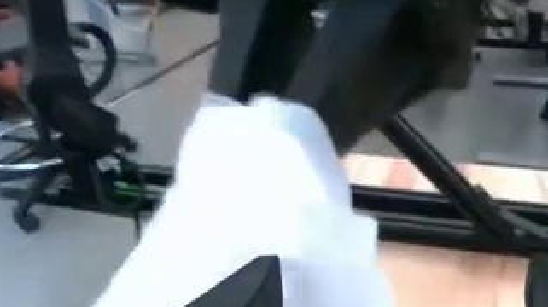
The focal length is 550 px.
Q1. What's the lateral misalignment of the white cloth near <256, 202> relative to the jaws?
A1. Should be 0.032 metres to the left.

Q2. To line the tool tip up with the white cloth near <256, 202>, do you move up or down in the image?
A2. Up, in the camera frame.

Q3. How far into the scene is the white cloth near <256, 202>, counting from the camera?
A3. 0.122 metres, roughly.

